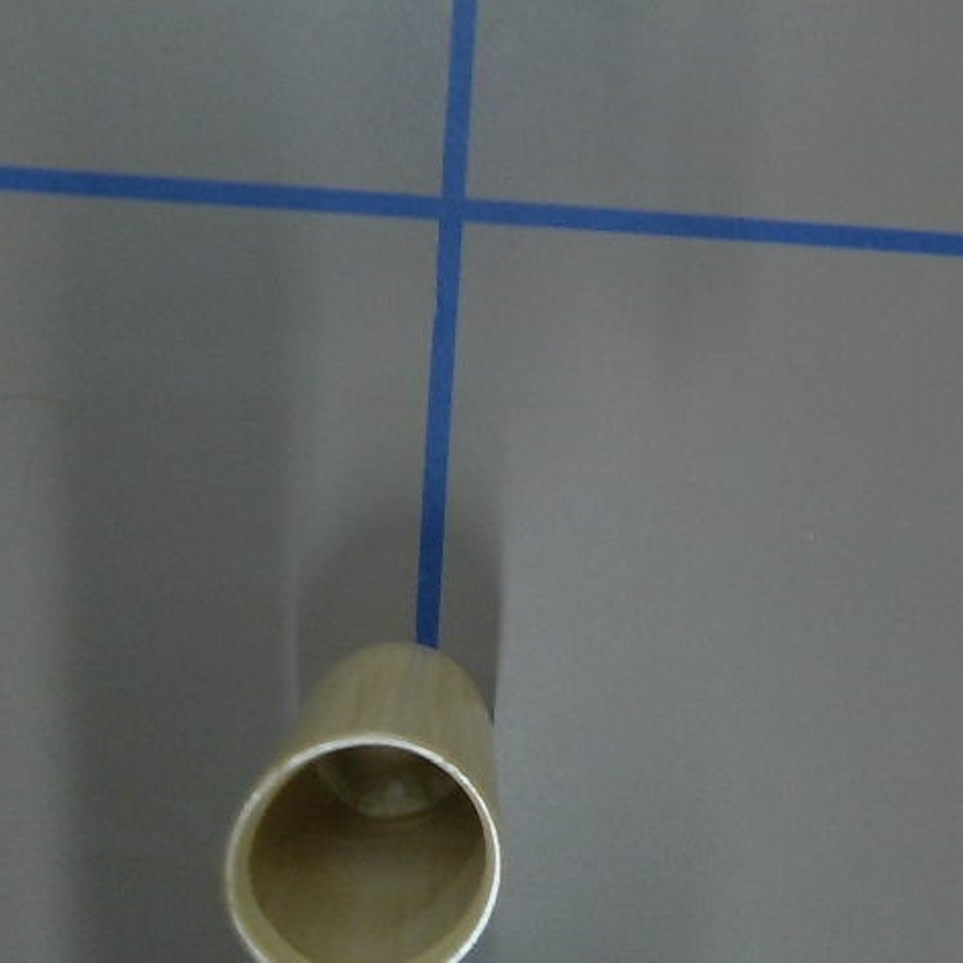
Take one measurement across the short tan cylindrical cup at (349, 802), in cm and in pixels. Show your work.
Actual size ≈ 7.4 cm
Edges: (245, 802), (494, 802)
Size in pixels = 494 − 245 = 249 px
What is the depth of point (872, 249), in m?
0.409
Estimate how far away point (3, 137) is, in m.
0.383
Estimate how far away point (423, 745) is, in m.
0.290
